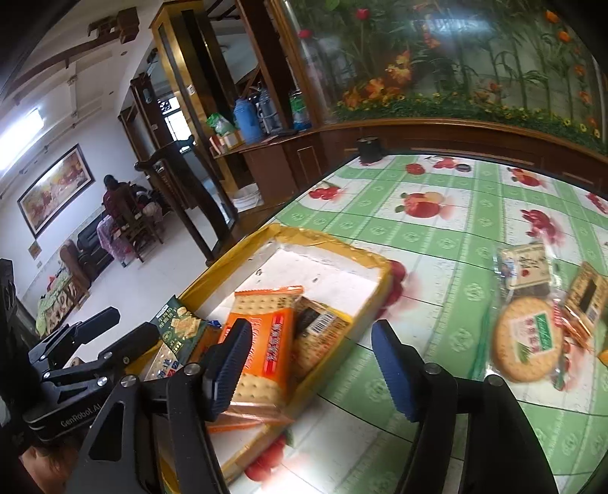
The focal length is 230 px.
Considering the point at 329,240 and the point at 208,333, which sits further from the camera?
the point at 329,240

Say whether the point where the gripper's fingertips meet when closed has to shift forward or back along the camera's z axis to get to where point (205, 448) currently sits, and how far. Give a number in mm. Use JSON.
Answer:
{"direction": "back", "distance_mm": 88}

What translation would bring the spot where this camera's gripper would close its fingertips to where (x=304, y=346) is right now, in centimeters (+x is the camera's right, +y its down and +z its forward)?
(-0.6, 3.2, 5.0)

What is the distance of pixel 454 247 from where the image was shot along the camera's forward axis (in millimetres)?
244

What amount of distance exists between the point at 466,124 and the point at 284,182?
116.9 cm

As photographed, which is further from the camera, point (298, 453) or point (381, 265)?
point (381, 265)

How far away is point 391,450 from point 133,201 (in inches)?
129.49

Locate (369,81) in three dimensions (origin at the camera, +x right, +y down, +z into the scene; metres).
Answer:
(0.311, -0.940, 0.925)

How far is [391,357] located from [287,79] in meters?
1.687

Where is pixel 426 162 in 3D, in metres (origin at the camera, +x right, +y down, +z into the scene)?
(0.261, -0.222, 0.443)

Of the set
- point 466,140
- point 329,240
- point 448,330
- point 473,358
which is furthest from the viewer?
point 466,140

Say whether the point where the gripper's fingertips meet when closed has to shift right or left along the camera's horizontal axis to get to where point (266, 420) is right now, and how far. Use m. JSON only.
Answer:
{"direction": "left", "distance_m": 0.030}

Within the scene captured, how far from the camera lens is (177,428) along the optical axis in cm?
4.5

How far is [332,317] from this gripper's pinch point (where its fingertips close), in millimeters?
75

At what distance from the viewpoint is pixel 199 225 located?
2.657 m

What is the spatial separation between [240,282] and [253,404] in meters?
0.196

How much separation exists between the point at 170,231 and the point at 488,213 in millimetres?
3463

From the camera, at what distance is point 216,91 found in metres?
1.549

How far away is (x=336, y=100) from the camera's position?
1.134 m

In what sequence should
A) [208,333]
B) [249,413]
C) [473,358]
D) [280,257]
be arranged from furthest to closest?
[280,257] > [208,333] > [473,358] > [249,413]

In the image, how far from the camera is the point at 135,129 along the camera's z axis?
2.941 m

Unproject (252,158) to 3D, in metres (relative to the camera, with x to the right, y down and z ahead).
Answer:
(-0.411, -0.734, 1.515)

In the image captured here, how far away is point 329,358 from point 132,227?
3196 millimetres

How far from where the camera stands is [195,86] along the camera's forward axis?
54.28 inches

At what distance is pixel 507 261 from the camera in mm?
164

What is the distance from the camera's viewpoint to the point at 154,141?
261.0 cm

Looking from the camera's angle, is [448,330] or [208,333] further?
[208,333]
